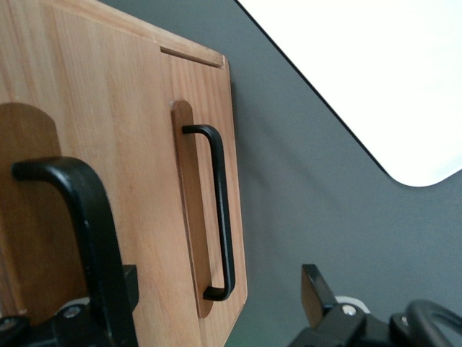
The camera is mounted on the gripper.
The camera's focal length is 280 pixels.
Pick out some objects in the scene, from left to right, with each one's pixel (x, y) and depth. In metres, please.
- wooden cabinet: [93, 82], 0.154 m
- white panel: [391, 70], 0.286 m

